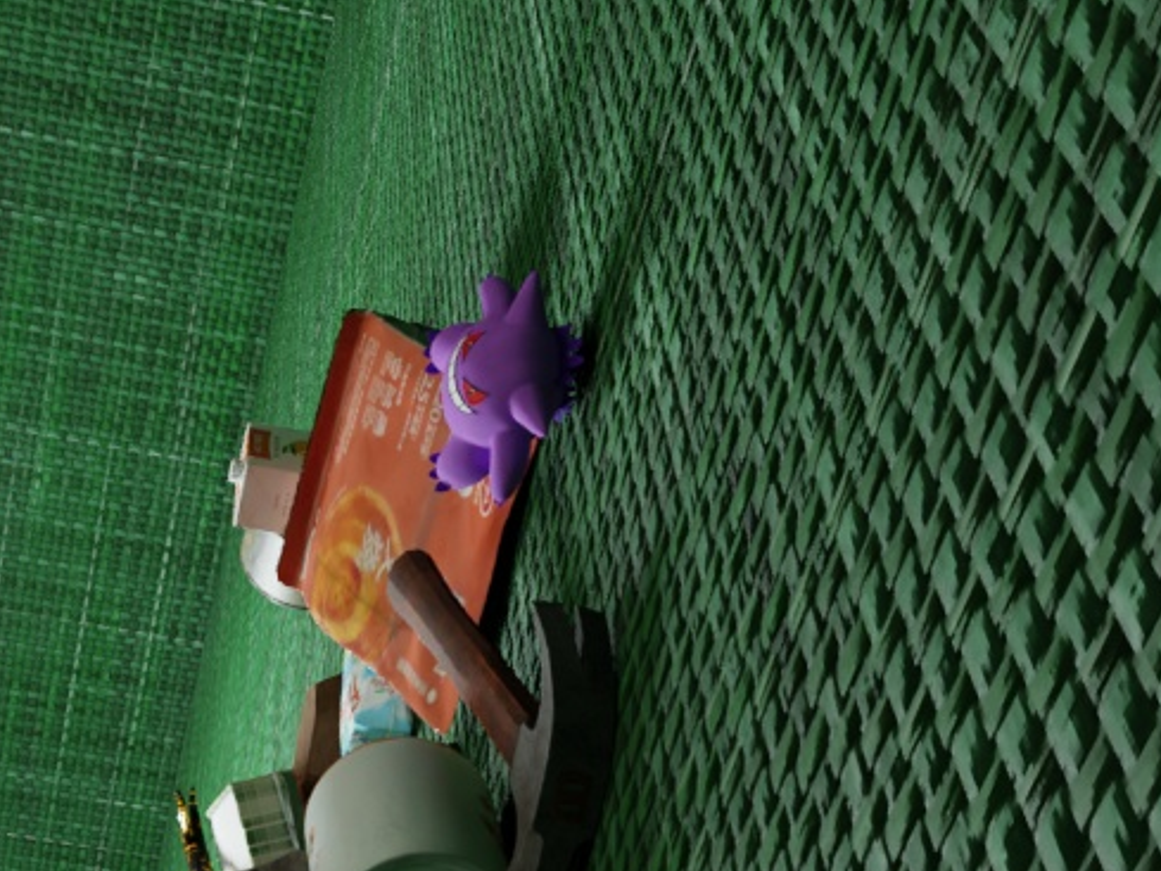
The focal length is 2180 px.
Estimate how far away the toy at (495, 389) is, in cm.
93.5
